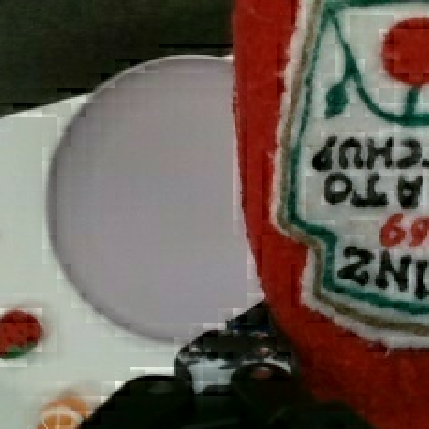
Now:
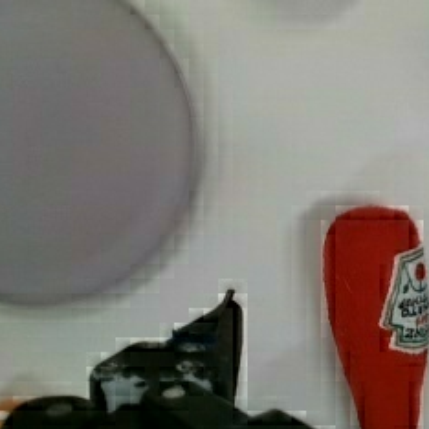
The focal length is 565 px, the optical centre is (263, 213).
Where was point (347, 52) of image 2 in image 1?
out of view
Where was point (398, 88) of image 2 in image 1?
out of view
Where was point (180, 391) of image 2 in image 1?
on the gripper
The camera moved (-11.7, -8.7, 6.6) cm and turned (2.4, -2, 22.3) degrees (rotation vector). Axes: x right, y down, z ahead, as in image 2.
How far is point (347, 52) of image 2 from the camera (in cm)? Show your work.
Same point in image 1: out of view, so can't triangulate
Depth ≈ 40.1 cm
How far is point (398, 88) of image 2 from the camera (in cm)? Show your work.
Same point in image 1: out of view, so can't triangulate
Depth ≈ 40.3 cm
